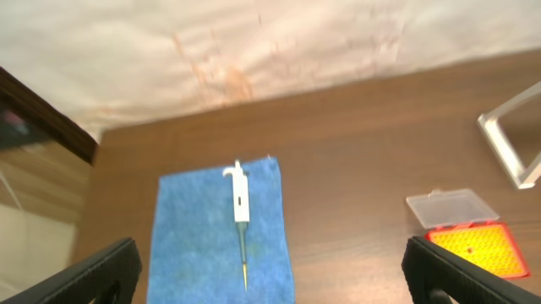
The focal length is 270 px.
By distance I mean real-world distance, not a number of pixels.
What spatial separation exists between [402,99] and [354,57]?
0.512 feet

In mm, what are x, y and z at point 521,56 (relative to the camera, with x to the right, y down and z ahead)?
(622, -235, 659)

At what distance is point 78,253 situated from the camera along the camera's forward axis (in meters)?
0.610

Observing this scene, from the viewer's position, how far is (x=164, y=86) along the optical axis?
66.7cm

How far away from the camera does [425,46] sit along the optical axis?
63.4 cm

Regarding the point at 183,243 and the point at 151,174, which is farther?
the point at 151,174

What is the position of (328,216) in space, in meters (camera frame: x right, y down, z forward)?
(0.130, 0.130, 0.560)

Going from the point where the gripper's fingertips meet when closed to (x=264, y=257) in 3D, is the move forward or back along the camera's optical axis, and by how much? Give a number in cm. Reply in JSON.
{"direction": "forward", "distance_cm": 44.2}

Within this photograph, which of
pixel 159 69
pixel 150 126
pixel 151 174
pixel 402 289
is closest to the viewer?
pixel 402 289

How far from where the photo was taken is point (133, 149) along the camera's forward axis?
2.382 feet

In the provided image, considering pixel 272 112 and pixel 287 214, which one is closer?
pixel 287 214

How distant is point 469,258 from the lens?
0.433 meters

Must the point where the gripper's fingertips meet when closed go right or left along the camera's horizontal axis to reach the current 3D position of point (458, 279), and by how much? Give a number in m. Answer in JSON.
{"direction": "right", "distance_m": 0.047}

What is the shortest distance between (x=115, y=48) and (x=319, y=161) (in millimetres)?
497

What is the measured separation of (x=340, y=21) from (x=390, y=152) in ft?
0.980

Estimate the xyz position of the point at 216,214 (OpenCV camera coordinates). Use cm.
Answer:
(-10.4, 13.4, 59.7)

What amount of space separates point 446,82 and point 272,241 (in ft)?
1.840

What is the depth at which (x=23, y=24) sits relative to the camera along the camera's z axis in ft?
1.669

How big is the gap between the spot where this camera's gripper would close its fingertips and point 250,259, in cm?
47.9

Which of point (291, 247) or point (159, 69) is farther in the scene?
point (159, 69)

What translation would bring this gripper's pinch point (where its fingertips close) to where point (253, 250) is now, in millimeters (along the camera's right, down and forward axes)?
(-23, 159, 453)

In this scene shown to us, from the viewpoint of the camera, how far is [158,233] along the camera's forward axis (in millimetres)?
598

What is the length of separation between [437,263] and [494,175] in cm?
62.3

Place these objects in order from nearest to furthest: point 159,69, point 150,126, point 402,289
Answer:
point 402,289 < point 159,69 < point 150,126

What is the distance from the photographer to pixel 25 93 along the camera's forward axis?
657mm

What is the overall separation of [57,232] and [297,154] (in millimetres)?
980

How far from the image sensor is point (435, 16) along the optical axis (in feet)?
1.880
